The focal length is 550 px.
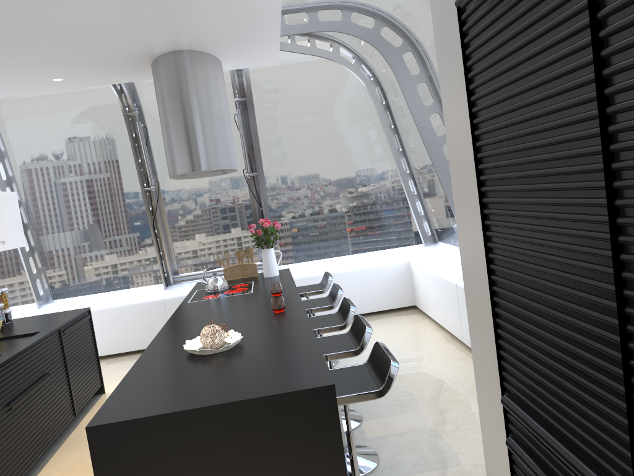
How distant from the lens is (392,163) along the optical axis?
6.97 m

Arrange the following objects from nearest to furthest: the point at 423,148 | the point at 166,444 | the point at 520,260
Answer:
the point at 520,260, the point at 166,444, the point at 423,148

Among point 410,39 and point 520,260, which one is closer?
point 520,260

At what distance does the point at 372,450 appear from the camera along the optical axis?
3.41 metres

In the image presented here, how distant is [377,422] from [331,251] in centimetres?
363

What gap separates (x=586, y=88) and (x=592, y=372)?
1.77ft

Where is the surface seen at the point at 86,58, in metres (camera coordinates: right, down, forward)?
(-1.77, -1.38, 4.22)

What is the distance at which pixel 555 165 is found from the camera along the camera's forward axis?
3.66ft

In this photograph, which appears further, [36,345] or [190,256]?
[190,256]

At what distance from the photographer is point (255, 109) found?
6.51 m

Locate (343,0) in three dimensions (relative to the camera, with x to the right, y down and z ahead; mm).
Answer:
(233, -2048, 4748)

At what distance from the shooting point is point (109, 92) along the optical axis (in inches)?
240

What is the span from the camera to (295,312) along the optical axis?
3.73 metres

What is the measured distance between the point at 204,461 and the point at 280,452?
1.03ft

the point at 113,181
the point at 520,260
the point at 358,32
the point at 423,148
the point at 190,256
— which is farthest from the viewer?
the point at 190,256

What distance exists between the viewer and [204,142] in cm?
444

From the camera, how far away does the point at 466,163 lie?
162cm

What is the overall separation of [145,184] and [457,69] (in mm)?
5561

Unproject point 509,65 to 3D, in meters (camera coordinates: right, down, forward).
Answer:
(0.43, -0.39, 1.24)

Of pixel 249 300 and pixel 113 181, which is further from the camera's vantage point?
pixel 113 181

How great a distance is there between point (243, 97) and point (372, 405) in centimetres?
387

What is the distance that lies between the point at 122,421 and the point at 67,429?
2807 millimetres

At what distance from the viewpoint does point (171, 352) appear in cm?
314
